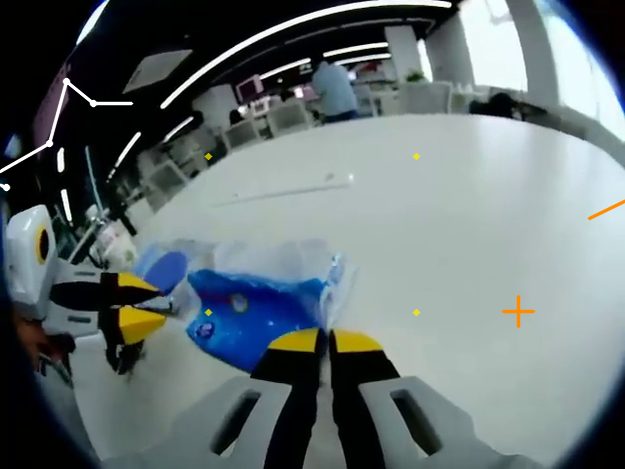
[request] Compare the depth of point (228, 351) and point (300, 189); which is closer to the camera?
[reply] Going with point (228, 351).
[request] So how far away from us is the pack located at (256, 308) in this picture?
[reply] Looks like 15.1 cm.
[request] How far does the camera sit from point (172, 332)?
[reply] Around 16.3 cm.
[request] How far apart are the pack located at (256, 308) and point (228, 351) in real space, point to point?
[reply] The distance is about 4.3 cm.
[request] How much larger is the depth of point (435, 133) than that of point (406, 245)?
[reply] Point (435, 133) is farther by 23.4 cm.
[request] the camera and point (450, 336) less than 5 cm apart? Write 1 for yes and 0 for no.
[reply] 0
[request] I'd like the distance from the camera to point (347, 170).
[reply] About 33.7 cm.
